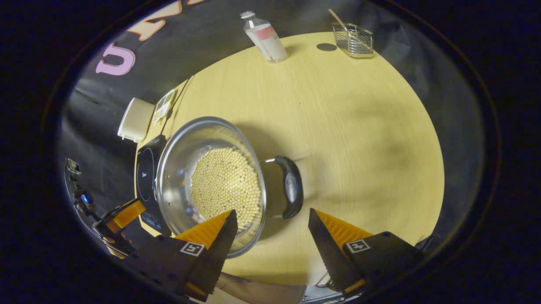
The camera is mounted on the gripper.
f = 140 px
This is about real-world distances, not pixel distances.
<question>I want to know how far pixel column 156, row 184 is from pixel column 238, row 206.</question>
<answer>0.207 meters</answer>
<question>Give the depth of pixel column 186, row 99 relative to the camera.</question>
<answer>0.417 meters</answer>
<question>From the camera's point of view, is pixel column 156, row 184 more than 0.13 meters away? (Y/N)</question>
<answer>Y</answer>
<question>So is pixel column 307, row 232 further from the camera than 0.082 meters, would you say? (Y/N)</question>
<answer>Y</answer>
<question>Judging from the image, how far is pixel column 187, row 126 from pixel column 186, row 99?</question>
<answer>0.279 meters</answer>
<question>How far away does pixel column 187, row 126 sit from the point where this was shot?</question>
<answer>0.239 meters</answer>
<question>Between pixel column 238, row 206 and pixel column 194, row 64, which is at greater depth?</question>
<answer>pixel column 194, row 64</answer>
